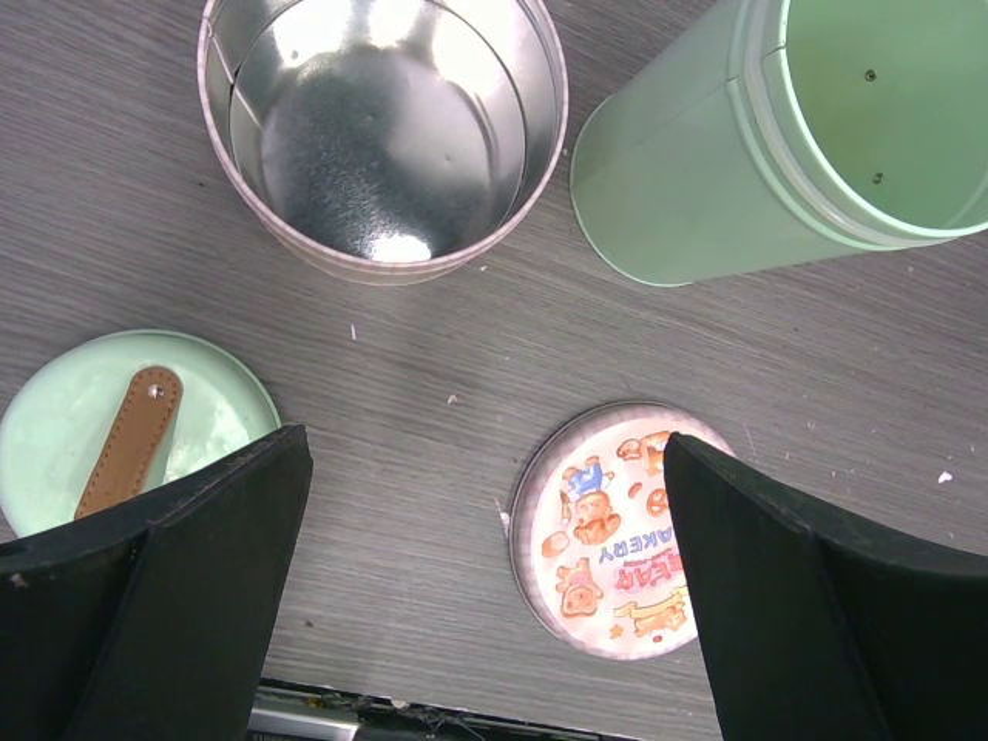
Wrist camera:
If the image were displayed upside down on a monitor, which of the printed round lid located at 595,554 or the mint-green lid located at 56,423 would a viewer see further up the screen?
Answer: the printed round lid
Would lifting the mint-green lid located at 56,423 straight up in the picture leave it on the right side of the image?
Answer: no
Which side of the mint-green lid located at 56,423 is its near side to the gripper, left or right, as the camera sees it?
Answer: right
